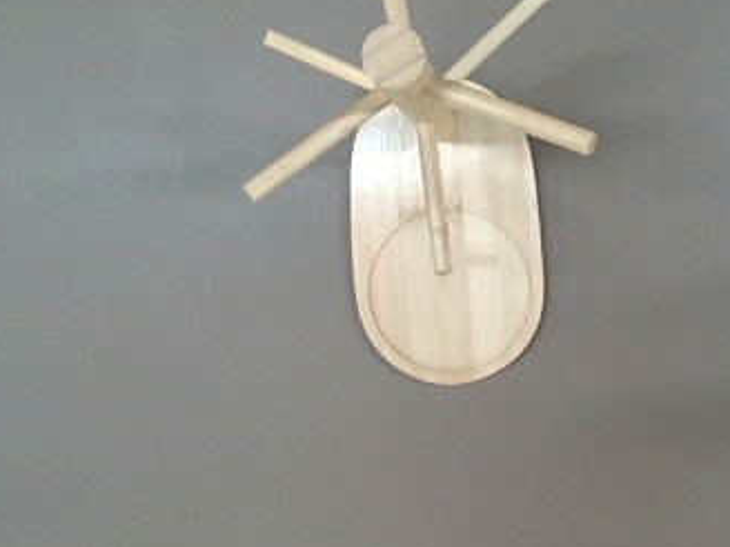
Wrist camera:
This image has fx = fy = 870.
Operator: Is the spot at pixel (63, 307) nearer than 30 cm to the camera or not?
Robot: No.
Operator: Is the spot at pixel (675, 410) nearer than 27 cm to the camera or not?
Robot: No.
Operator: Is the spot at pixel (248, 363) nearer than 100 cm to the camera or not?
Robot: Yes.
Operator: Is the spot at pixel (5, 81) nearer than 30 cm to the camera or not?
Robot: No.
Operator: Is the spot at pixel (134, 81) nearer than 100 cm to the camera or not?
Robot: Yes.
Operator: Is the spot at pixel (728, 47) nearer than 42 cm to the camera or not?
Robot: No.
